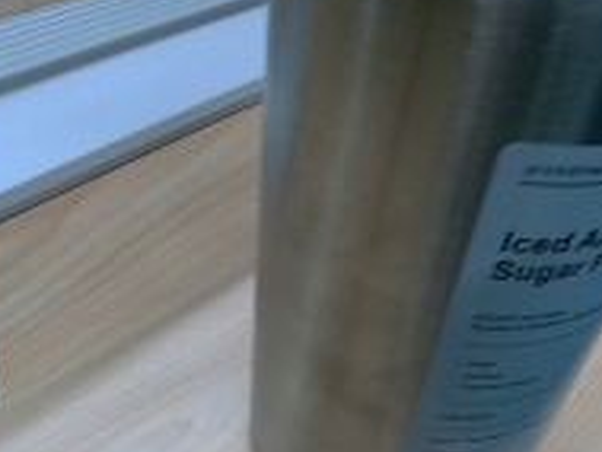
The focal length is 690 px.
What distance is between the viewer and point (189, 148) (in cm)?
35.0

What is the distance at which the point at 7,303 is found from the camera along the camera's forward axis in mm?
256

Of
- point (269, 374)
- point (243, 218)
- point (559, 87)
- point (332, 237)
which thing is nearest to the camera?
point (559, 87)

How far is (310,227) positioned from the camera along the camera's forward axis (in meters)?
0.139

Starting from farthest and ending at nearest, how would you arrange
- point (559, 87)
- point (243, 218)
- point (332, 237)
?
point (243, 218) → point (332, 237) → point (559, 87)

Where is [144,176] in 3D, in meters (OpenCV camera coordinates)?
(-0.074, -0.023, 0.327)

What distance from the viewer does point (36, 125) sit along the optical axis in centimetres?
33.5

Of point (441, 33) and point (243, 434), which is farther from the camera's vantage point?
point (243, 434)

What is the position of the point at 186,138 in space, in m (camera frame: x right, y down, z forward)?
(-0.059, -0.044, 0.357)

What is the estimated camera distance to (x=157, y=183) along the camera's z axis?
324 mm

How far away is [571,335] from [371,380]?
0.042m

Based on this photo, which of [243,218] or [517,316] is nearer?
[517,316]

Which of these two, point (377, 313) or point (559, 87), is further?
point (377, 313)

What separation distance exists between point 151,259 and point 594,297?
0.622 feet

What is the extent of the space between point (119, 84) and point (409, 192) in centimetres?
28.3

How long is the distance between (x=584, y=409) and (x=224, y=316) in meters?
0.133

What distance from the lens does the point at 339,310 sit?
143 millimetres

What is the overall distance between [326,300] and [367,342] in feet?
0.040

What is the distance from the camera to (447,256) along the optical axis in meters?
0.125

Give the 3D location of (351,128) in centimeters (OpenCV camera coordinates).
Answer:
(0.9, -1.7, 12.2)

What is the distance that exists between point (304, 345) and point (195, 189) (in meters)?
0.178

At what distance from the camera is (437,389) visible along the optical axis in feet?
0.480

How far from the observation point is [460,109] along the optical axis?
0.359 feet
